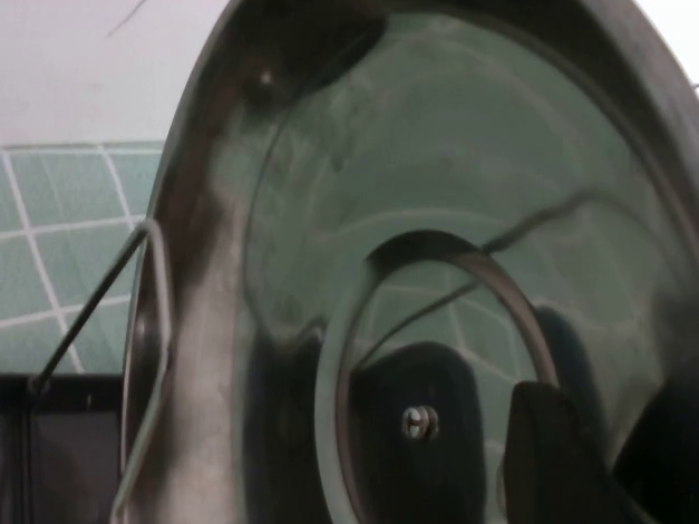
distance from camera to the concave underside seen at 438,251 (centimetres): 17.6
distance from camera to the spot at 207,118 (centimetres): 20.1
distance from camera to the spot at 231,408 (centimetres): 21.9
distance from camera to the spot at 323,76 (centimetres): 18.0
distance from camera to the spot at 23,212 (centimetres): 33.9
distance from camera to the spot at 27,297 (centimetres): 31.9
